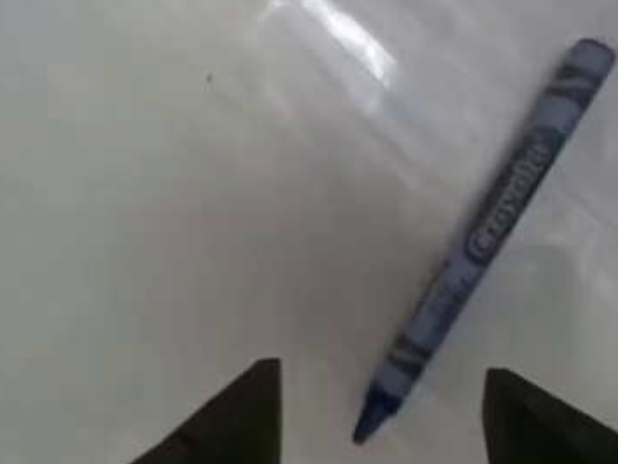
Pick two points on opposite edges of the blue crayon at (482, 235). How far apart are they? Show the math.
Real size ≈ 8.9 cm
Edge pixels: (357, 442), (600, 43)
Size in the image = √((600 - 357)² + (442 - 43)²) = 467 px
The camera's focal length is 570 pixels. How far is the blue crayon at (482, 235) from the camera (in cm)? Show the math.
Depth = focal length · real size / size in the image = 570 · 8.9 / 467 = 10.9 cm
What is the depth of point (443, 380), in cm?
11.6
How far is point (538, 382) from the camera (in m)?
0.115
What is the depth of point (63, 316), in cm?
11.3
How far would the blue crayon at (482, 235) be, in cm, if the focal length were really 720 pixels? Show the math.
Depth = focal length · real size / size in the image = 720 · 8.9 / 467 = 13.7 cm
